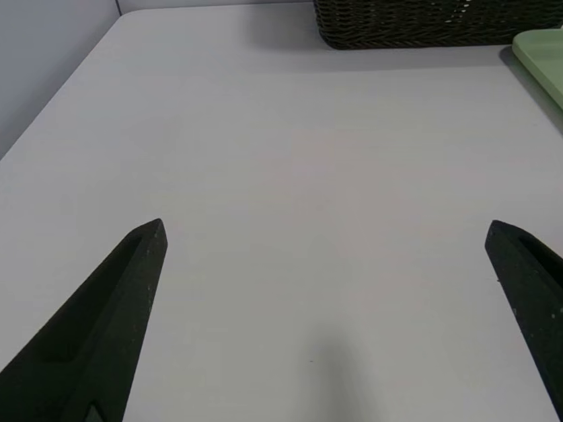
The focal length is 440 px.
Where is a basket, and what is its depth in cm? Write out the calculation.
Pixel: (361, 24)
Opposite edges: (318, 24), (561, 24)
Apparent size = 561 - 318 = 243 px
True size ≈ 24.0 cm
Depth = focal length × true size / apparent size = 440 × 24.0 / 243 = 43.5 cm
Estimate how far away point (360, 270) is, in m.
0.23
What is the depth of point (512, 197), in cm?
26.9
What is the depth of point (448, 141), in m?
0.32
